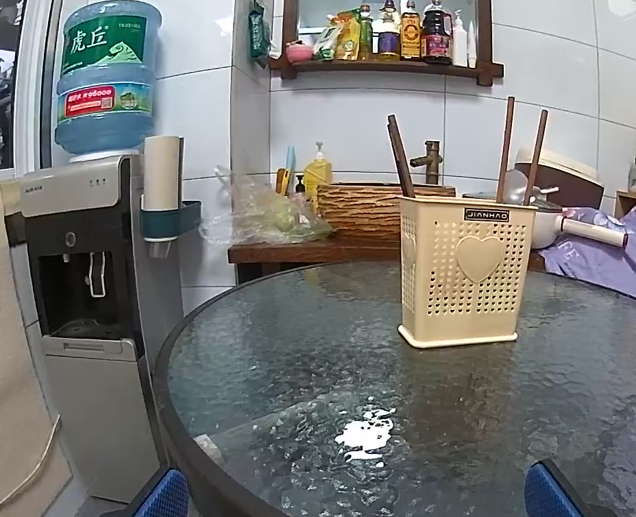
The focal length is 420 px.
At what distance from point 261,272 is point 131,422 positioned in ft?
1.71

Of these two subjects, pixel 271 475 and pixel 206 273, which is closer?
pixel 271 475

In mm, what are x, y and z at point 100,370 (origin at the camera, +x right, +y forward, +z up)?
(-539, 906, -246)

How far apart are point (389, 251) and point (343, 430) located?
0.73 meters

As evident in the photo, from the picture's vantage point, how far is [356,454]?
0.26 meters

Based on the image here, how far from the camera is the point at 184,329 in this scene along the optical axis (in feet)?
1.65

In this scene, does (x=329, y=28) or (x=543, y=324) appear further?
(x=329, y=28)

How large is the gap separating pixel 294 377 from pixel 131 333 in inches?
26.48

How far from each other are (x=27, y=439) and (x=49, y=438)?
9.1 cm

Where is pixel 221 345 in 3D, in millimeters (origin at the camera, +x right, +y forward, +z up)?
(-109, 452, -94)

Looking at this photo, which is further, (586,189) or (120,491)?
(586,189)

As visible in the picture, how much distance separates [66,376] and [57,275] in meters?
0.26

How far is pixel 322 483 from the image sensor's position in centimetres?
23.2

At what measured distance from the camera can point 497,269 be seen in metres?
0.42

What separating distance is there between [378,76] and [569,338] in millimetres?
1166

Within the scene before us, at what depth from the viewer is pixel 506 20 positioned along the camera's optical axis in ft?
4.06

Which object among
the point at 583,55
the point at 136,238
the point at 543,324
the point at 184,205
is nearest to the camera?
the point at 543,324

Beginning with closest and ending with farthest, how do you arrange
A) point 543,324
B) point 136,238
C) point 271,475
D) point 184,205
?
point 271,475, point 543,324, point 136,238, point 184,205

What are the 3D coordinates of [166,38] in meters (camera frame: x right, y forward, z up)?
(-0.427, 1.012, 0.632)

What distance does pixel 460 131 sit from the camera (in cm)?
135.0

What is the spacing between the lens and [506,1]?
1.22 m

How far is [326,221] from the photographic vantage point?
112.1 centimetres

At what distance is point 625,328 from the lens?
1.558 feet
